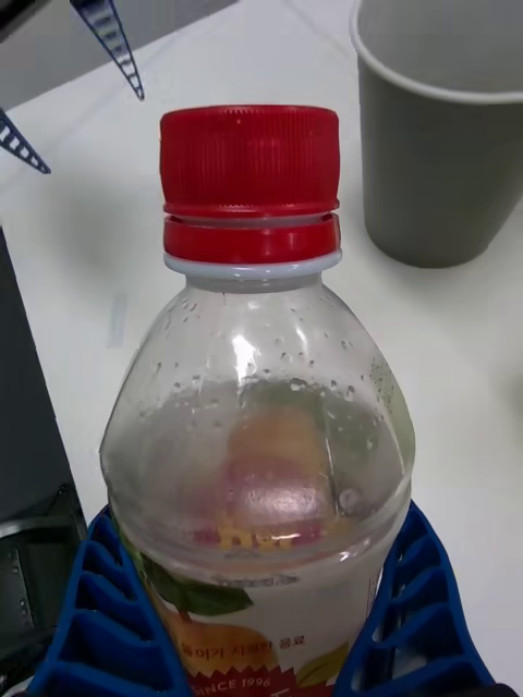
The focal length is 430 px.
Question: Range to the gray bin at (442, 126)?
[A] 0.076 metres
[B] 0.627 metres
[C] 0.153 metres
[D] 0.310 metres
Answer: [D] 0.310 metres

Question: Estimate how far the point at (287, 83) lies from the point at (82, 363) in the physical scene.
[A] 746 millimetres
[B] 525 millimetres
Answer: [B] 525 millimetres

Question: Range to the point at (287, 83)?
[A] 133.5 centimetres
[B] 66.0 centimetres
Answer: [B] 66.0 centimetres

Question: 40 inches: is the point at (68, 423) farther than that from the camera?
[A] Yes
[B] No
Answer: [B] No

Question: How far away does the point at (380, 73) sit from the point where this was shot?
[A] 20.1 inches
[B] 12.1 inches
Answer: [B] 12.1 inches

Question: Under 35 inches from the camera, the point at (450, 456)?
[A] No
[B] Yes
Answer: [B] Yes

